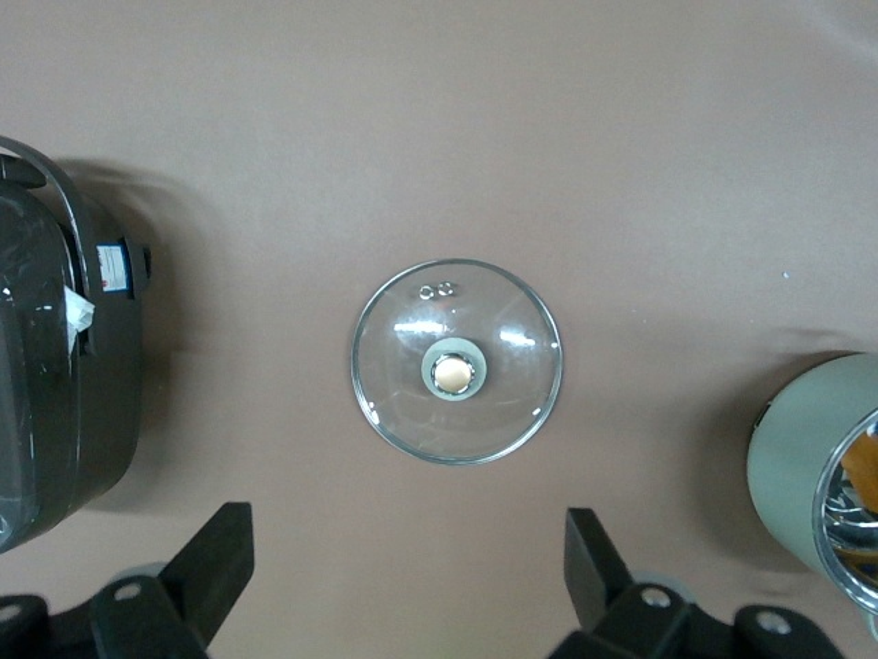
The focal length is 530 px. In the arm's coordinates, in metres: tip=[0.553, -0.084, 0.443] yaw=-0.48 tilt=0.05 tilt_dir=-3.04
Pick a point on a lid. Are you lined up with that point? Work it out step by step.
Lid: at (456, 360)
Spot straight below the gripper: (449, 350)
Error right in the picture ≈ 0.006 m
Error up in the picture ≈ -0.008 m
Picture right, in the arm's axes = (cos(yaw), sin(yaw)) = (cos(-0.48), sin(-0.48)) = (0.887, -0.462)
Picture up, in the arm's axes = (-sin(yaw), cos(yaw)) = (0.462, 0.887)
Move = error right × picture right + error up × picture up = 0.006 × (0.887, -0.462) + (-0.008) × (0.462, 0.887) = (0.002, -0.010) m
Goal = tip + move = (0.553, -0.084) + (0.002, -0.010) = (0.555, -0.094) m
Distance to move = √(0.002² + (-0.010)²) = 0.010 m
Lined up (within 0.02 m)? 0.010 < 0.02, so yes
